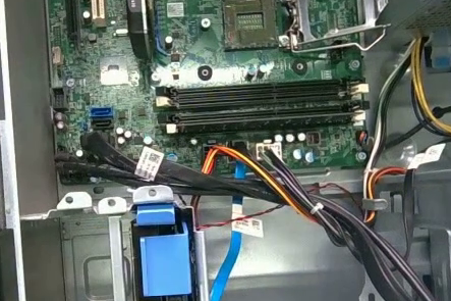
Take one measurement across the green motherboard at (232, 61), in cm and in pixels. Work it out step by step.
Real size: about 24.2 cm
Endpoints: (52, 61), (361, 61)
Size in the image = 361 - 52 = 309 px
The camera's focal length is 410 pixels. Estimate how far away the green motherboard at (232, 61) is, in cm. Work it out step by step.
Distance = focal length * real size / size in the image = 410 * 24.2 / 309 = 32.1 cm
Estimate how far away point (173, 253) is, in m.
0.18
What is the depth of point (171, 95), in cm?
30.2
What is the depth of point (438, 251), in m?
0.30
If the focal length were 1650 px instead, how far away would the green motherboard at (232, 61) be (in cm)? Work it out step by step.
Distance = focal length * real size / size in the image = 1650 * 24.2 / 309 = 129.2 cm
